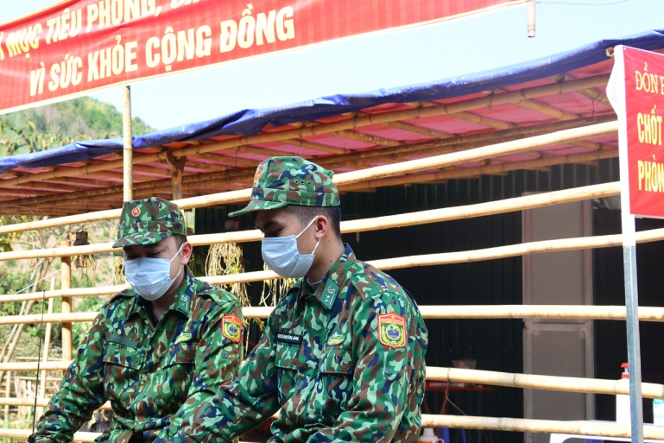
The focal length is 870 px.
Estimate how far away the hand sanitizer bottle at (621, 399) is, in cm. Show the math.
Opposite edges: (622, 363), (623, 424)
Actual span ≈ 30.2 cm
Span in pixels = √((623 - 622)² + (424 - 363)²) = 61 px
Distance from the camera = focal length × actual span / span in pixels = 870 × 30.2 / 61 = 430.7 cm
